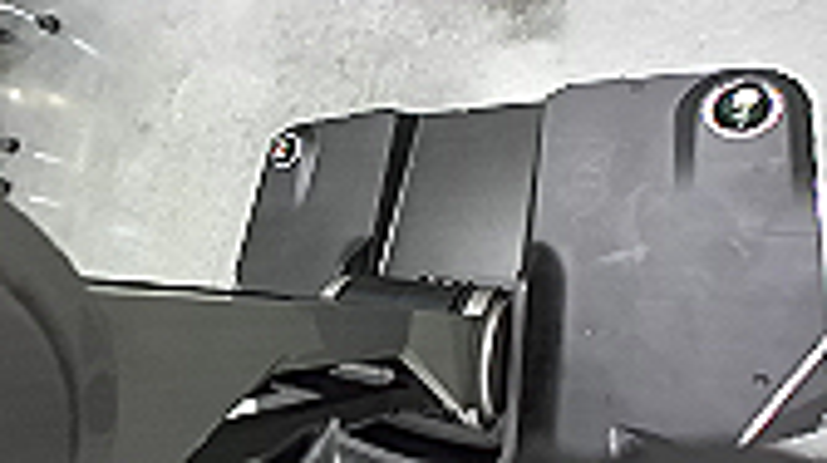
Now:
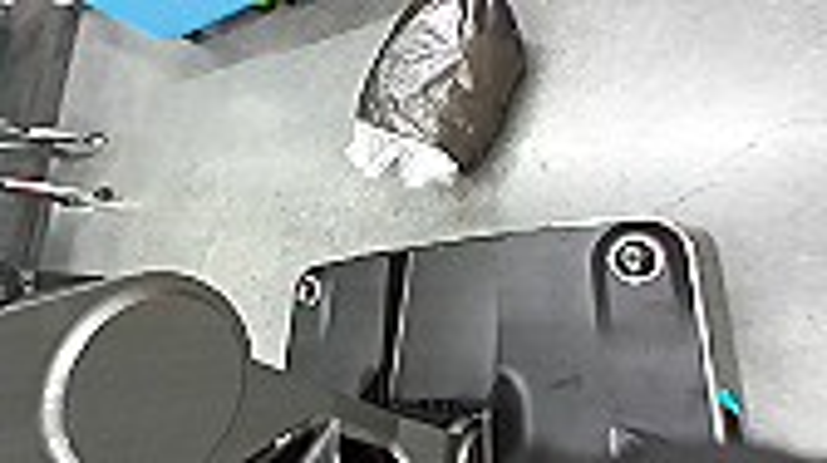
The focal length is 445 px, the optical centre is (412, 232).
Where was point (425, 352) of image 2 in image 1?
[430, 226]
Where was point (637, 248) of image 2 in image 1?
[746, 93]
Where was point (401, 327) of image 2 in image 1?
[402, 197]
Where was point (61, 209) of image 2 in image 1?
out of view
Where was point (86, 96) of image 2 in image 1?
out of view
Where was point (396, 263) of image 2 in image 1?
[404, 123]
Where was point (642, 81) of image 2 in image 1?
out of view
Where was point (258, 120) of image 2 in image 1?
out of view
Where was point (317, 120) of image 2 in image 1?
out of view
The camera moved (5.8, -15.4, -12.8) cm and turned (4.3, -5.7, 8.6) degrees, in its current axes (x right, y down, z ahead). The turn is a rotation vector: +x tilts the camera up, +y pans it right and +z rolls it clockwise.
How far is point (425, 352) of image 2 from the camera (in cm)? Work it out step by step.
Same point in image 1: (430, 226)
Lens distortion: small
Corrected for the turn = (430, 226) rotated by (-4.3, 5.7, -8.6) degrees = (476, 253)
Parallax in y = 253 - 352 = -99 px
Pixels from centre = 253 - 232 = 21 px
Depth = (focal length × move down - pixels from centre × move ahead) / parallax = (445 × (-15.4) - 21 × (-12.8)) / (-99) = (-6853 - (-268.8)) / (-99) = -6584.2 / (-99) = 66.5 cm
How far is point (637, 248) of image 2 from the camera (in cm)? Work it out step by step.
Same point in image 1: (746, 93)
Lens distortion: small
Corrected for the turn = (746, 93) rotated by (-4.3, 5.7, -8.6) degrees = (786, 65)
Parallax in y = 65 - 248 = -183 px
Pixels from centre = 65 - 232 = -167 px
Depth = (focal length × move down - pixels from centre × move ahead) / parallax = (445 × (-15.4) - (-167) × (-12.8)) / (-183) = (-6853 - 2137.6) / (-183) = -8990.6 / (-183) = 49.1 cm
